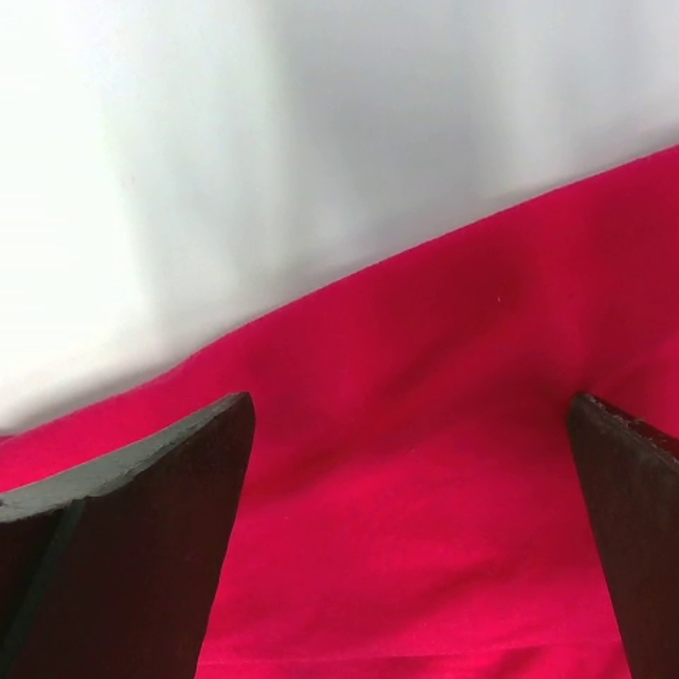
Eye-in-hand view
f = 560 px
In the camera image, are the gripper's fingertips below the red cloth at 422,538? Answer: No.
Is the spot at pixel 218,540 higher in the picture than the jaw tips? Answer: No.
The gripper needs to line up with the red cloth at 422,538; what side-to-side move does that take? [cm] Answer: 0.4 cm to the right.
